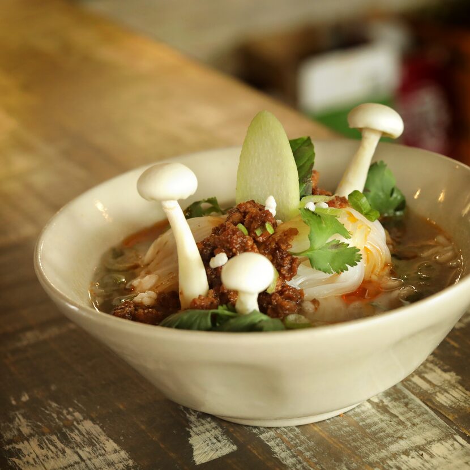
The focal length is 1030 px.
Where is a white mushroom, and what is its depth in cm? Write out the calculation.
Location: (187, 248)
Opposite edges: (162, 163), (196, 297)
Apparent span = sqrt((196 - 162)**2 + (297 - 163)**2) = 138 px
Real span ~ 5.6 cm
Depth = focal length * real span / apparent span = 1030 * 5.6 / 138 = 41.8 cm
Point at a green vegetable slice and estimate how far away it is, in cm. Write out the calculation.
Location: (268, 166)
Opposite edges: (258, 113), (278, 217)
Apparent span = sqrt((278 - 258)**2 + (217 - 113)**2) = 106 px
Real span ~ 4.7 cm
Depth = focal length * real span / apparent span = 1030 * 4.7 / 106 = 45.7 cm
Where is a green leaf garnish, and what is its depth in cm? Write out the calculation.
Location: (199, 319)
Opposite edges: (159, 324), (236, 314)
Apparent span = sqrt((236 - 159)**2 + (324 - 314)**2) = 78 px
Real span ~ 3.0 cm
Depth = focal length * real span / apparent span = 1030 * 3.0 / 78 = 39.6 cm
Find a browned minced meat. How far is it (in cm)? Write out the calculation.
Location: (255, 244)
Opposite edges: (229, 210), (280, 317)
Apparent span = sqrt((280 - 229)**2 + (317 - 210)**2) = 119 px
Real span ~ 4.9 cm
Depth = focal length * real span / apparent span = 1030 * 4.9 / 119 = 42.4 cm
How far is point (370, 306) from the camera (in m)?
0.428
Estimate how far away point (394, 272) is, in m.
0.456
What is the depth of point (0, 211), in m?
0.657
